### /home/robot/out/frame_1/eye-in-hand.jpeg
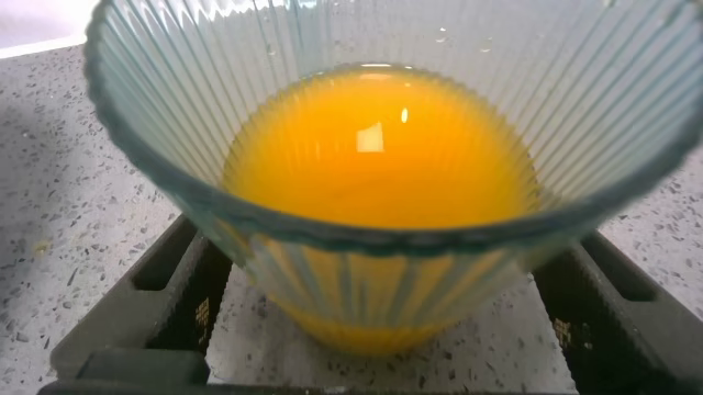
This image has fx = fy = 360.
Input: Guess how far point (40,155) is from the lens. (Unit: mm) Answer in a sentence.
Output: From the lens, point (40,155) is about 176 mm away.
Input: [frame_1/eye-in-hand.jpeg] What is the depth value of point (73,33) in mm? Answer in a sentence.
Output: From the lens, point (73,33) is about 223 mm away.
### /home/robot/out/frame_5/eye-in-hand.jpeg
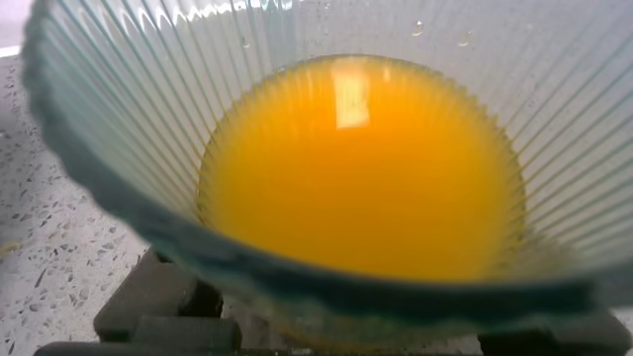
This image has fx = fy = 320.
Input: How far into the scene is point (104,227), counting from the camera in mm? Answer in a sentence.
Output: Point (104,227) sits 140 mm from the camera.
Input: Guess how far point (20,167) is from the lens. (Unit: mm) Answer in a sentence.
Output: Looking through the camera, point (20,167) is about 159 mm away.
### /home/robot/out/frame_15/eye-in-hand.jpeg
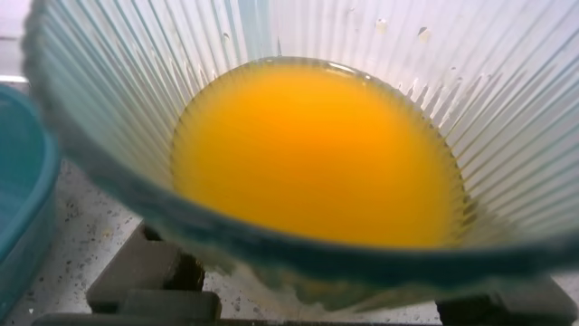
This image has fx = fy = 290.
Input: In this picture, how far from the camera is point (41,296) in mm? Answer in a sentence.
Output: The distance between the lens and point (41,296) is 169 mm.
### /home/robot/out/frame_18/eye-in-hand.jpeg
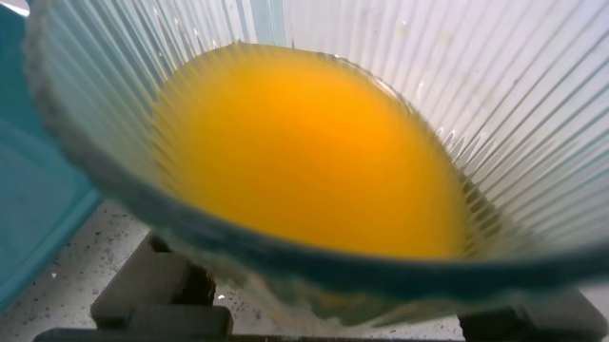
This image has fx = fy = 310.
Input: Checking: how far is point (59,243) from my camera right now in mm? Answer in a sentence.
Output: The estimated depth of point (59,243) from the camera is 106 mm.
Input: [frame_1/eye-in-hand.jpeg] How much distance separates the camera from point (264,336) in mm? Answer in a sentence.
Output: The camera is separated from point (264,336) by 128 mm.
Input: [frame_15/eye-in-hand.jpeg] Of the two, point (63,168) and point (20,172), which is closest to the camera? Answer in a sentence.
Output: Between point (63,168) and point (20,172), the one closer to the camera is point (20,172).
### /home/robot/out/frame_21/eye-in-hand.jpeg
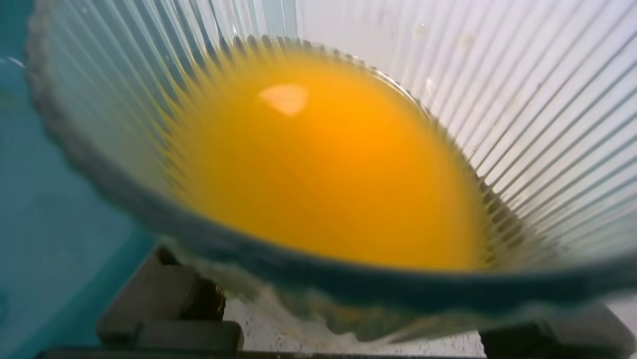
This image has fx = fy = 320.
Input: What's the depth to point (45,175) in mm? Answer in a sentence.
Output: Seen from the camera, point (45,175) lies at a depth of 175 mm.
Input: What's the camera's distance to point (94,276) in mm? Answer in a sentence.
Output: Seen from the camera, point (94,276) lies at a depth of 165 mm.
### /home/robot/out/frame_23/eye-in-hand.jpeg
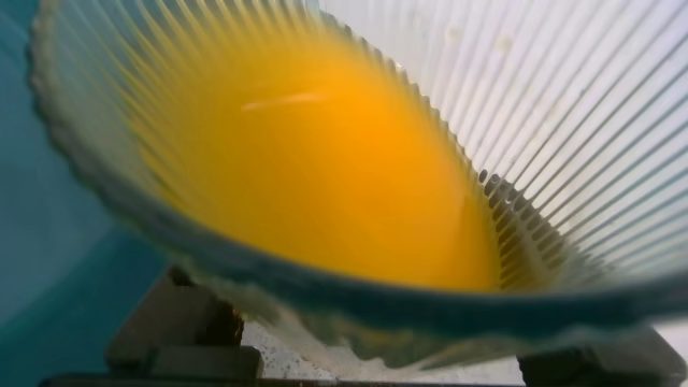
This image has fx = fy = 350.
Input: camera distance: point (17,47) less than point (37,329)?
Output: nope
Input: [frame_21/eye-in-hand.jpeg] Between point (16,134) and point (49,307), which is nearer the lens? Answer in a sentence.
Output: Comparing point (49,307) and point (16,134), the smaller distance from the camera belongs to point (49,307).
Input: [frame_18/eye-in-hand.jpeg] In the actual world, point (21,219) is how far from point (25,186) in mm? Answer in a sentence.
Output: Measured in 3D, the distance from point (21,219) to point (25,186) is 20 mm.
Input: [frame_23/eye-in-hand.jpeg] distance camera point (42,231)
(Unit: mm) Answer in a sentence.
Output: Point (42,231) has a depth from the camera of 148 mm.
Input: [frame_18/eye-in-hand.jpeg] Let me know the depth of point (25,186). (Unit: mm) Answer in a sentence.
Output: The distance from the camera to point (25,186) is 177 mm.
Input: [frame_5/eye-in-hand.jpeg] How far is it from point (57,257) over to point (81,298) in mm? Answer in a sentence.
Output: The distance of point (57,257) from point (81,298) is about 23 mm.
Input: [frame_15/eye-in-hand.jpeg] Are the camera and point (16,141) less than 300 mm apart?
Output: yep
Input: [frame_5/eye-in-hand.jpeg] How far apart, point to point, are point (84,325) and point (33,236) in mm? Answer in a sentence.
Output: Taking depth into account, point (84,325) and point (33,236) are 51 mm apart.
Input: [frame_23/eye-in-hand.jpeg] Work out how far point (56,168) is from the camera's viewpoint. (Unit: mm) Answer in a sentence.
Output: Along the camera's viewing axis, point (56,168) is 158 mm out.
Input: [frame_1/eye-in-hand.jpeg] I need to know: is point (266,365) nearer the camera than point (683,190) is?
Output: yep
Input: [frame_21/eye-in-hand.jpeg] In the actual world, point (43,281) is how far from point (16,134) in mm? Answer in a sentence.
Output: In the real scene, point (43,281) and point (16,134) are separated by 84 mm, point to point.
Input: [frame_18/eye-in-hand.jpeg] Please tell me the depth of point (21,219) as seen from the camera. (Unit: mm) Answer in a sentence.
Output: The distance between the camera and point (21,219) comes out to 169 mm.
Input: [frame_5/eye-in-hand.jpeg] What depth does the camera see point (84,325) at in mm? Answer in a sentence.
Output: Looking through the camera, point (84,325) is about 118 mm away.
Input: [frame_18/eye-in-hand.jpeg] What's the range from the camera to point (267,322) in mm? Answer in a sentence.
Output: The range from the camera to point (267,322) is 193 mm.
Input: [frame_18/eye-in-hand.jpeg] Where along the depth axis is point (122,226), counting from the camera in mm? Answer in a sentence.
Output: The distance between the camera and point (122,226) comes out to 190 mm.
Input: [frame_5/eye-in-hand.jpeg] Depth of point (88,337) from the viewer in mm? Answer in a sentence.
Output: From the lens, point (88,337) is about 116 mm away.
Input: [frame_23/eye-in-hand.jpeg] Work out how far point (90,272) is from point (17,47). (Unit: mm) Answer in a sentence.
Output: The vector from point (90,272) to point (17,47) has a length of 108 mm.
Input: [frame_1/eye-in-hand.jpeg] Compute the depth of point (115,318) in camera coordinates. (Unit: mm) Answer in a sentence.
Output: Point (115,318) sits 69 mm from the camera.
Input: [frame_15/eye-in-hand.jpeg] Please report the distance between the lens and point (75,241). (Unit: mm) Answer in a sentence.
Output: Point (75,241) has a depth from the camera of 190 mm.
